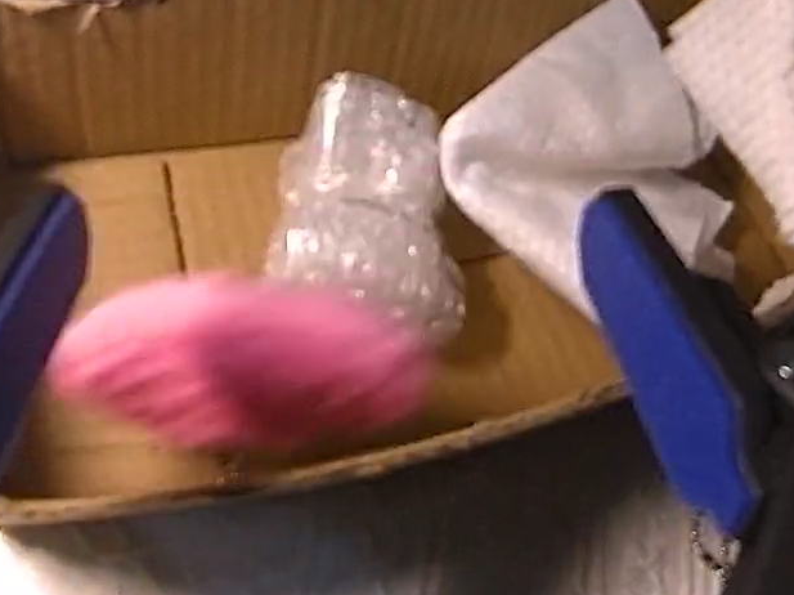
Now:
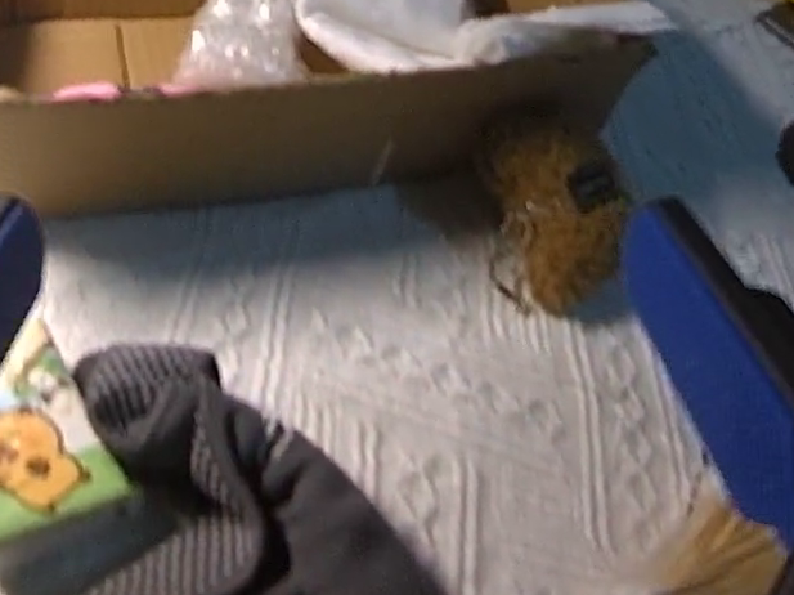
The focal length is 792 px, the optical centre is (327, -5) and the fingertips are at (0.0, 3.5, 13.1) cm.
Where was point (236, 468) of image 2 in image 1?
out of view
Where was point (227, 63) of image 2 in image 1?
[343, 280]
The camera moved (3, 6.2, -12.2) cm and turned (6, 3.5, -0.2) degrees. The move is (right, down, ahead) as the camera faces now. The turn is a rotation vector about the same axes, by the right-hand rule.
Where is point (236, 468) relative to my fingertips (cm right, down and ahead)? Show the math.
Same point in image 1: out of view, so can't triangulate
Estimated depth ≈ 16.9 cm
Right of the camera ≈ -2.2 cm
Down from the camera ≈ 11.6 cm
From the fingertips = (right, down, depth) − fingertips = (-2.2, 11.6, 16.9) − (0.0, 3.5, 13.1) = (-2.2, 8.1, 3.8) cm
Would the fingertips close on that exact spot? no
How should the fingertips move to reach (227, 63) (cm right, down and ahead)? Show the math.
Same point in image 1: (343, 280)
Lens distortion: small
Without the rotation = (343, 280) rotated by (-6, -3.5, 0.2) degrees = (293, 378)
Shift in y = 378 − 63 = 315 px
Pixels from centre = 378 − (-5) = 383 px
Depth = (focal length × move down − pixels from centre × move ahead) / shift = (792 × 6.2 − 383 × (-12.2)) / 315 = (4910.4 − (-4672.6)) / 315 = 9583 / 315 = 30.4 cm
Right of the camera = (x − centre x) × depth / focal length = (227 − 327) × 30.4 / 792 = -3.8 cm
Down from the camera = (y − centre y) × depth / focal length = (63 − (-5)) × 30.4 / 792 = 2.6 cm
From the fingertips = (right, down, depth) − fingertips = (-3.8, 2.6, 30.4) − (0.0, 3.5, 13.1) = (-3.8, -0.9, 17.3) cm
Would the fingertips close on that exact spot? no
